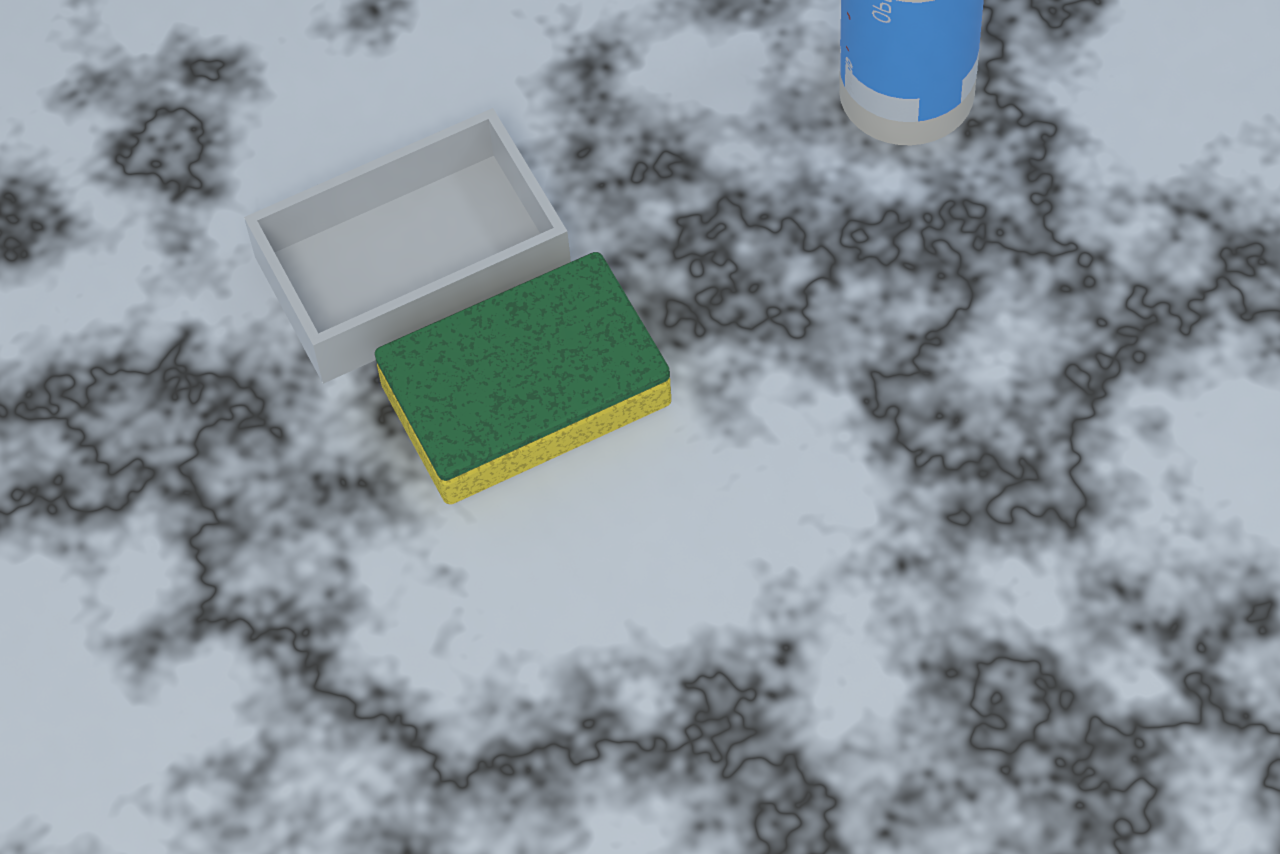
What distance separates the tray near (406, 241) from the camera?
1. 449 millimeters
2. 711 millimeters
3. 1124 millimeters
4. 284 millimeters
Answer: 3. 1124 millimeters
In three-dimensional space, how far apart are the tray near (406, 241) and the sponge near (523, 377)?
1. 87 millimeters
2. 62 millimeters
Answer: 1. 87 millimeters
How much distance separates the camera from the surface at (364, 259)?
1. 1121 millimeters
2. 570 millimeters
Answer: 1. 1121 millimeters
